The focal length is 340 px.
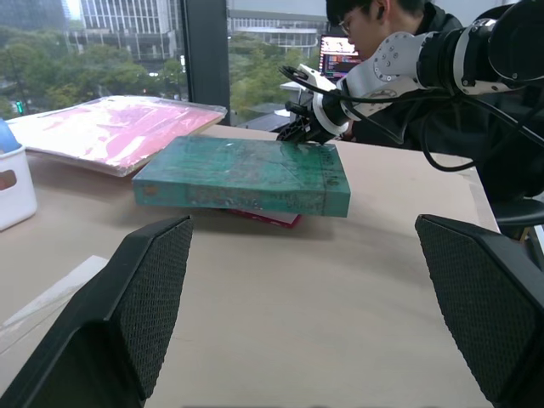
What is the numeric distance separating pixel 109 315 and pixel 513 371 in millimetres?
74

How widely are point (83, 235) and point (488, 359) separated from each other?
40.6 cm

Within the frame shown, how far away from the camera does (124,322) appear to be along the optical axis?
0.06 m

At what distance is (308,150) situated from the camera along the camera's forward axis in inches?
18.68

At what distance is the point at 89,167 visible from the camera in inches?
17.80

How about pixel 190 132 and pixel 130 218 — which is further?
pixel 190 132

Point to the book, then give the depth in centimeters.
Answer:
(246,173), 39.7 centimeters

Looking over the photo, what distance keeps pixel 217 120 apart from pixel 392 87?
1.194 ft

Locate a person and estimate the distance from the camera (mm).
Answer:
(382, 21), 741 mm

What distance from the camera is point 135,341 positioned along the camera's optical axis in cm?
6.3

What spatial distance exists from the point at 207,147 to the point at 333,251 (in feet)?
0.76

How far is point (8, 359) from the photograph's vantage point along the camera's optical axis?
240 millimetres

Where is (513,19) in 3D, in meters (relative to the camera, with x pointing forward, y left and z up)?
(0.261, -0.190, 0.147)

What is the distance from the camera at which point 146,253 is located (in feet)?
0.23

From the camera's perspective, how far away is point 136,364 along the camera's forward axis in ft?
0.21

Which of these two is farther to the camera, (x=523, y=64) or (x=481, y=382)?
(x=523, y=64)

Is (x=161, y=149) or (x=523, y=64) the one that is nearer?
(x=523, y=64)

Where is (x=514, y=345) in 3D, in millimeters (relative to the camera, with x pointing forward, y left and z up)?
(62, -45, -26)

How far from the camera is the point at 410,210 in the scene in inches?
17.51
